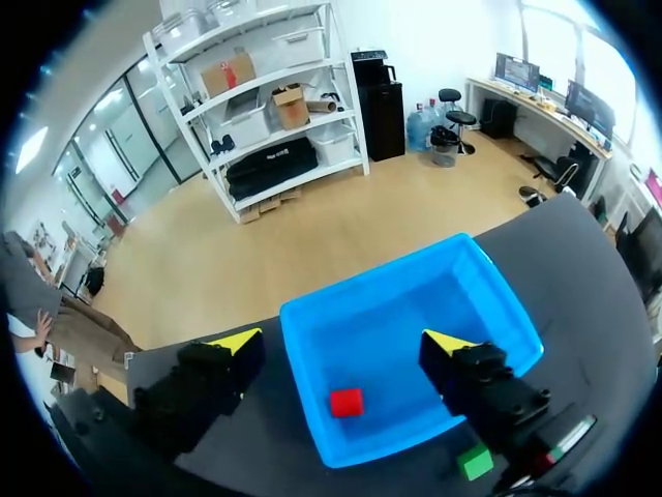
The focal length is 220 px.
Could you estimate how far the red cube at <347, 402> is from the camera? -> 17.5 centimeters
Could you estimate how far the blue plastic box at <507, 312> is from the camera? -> 17.2 centimeters
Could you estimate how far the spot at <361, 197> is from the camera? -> 152.6 centimeters
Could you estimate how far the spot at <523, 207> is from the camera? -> 123.2 centimeters
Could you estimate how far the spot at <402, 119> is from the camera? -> 150.7 centimeters
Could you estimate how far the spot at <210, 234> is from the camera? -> 162.6 centimeters
